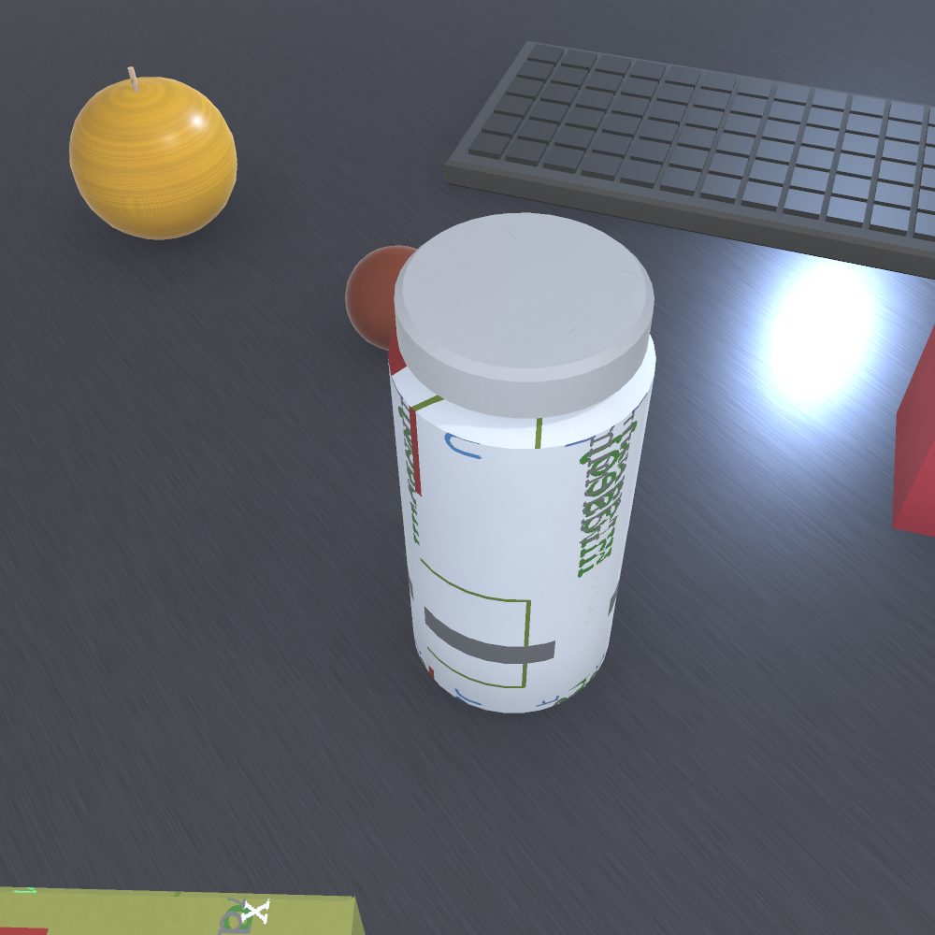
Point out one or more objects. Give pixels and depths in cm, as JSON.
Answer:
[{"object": "jar", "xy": [518, 449], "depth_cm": 23.0}]

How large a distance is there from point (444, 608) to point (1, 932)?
0.610 feet

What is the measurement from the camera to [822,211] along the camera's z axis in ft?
1.561

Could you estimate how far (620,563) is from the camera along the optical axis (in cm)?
29.5

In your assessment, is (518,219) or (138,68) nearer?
(518,219)

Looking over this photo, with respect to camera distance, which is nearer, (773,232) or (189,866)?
(189,866)

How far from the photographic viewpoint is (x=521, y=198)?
0.509 m

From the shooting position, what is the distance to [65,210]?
0.507m

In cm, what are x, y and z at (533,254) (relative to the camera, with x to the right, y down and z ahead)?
(1.5, -5.0, 24.3)

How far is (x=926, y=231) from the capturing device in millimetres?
460

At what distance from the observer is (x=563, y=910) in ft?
0.943

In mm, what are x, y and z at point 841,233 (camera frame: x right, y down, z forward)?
(167, -104, 465)

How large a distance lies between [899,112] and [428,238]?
0.249 meters

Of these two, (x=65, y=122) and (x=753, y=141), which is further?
(x=65, y=122)

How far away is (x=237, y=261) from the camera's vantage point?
1.572 ft

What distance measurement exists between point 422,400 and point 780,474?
20.0 cm

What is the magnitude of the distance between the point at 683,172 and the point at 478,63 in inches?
6.68

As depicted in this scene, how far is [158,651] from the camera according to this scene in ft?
1.126
